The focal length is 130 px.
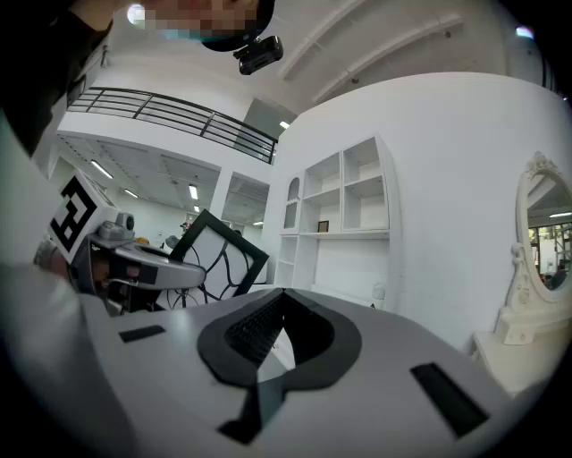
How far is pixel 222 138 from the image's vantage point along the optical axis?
2.28 meters

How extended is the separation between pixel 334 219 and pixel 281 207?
0.98 meters

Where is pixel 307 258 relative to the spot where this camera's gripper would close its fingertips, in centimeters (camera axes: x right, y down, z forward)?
(18.5, 23.4, 102.8)

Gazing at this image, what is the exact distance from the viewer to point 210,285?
14.8 cm

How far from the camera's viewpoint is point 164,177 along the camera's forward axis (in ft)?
8.73

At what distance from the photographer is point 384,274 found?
28.35 inches

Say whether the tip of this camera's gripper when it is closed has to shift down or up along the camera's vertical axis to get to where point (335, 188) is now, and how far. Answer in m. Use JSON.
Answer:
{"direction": "up", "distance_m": 0.310}

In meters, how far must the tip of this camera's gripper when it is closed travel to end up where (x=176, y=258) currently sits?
0.13

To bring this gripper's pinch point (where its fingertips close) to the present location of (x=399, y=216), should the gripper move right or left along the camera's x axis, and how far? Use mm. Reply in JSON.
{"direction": "right", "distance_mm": 678}

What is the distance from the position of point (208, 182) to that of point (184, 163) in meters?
0.79

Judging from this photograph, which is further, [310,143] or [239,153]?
[239,153]

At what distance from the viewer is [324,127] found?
150.0cm

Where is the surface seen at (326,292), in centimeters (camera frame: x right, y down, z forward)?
(32.9, 54.9, 100.9)

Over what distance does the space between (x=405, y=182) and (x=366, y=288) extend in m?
0.75

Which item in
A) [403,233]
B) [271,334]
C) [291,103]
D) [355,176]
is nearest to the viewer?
[271,334]

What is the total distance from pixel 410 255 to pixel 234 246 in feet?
3.00

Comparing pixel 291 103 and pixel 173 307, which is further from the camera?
pixel 291 103

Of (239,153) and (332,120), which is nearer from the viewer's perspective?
(332,120)

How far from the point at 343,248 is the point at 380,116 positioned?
1224 mm

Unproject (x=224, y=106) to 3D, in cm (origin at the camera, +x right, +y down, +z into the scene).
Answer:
(-154.6, -298.5, 256.4)

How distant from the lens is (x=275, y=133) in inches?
131.00

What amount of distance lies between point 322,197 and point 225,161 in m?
1.96

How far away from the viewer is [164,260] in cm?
10.8

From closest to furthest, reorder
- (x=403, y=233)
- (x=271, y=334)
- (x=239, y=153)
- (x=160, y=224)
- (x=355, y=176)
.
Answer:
(x=271, y=334)
(x=403, y=233)
(x=355, y=176)
(x=239, y=153)
(x=160, y=224)

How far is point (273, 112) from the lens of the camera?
3293 millimetres

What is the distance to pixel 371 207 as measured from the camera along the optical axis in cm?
87.0

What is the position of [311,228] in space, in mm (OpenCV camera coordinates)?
(225, 26, 1194)
